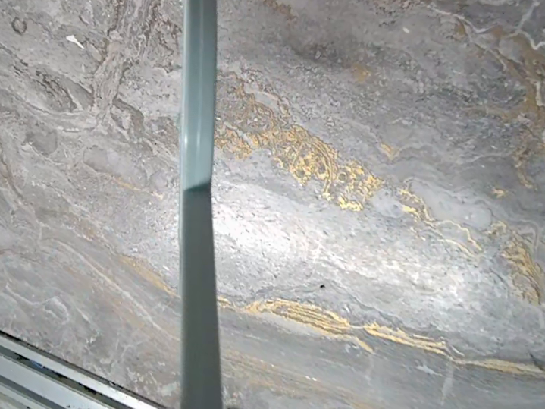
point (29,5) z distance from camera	32.1 centimeters
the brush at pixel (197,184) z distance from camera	12.3 centimeters
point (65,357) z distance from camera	40.7 centimeters
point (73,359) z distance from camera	40.3 centimeters
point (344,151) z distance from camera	27.8 centimeters
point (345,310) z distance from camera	30.5 centimeters
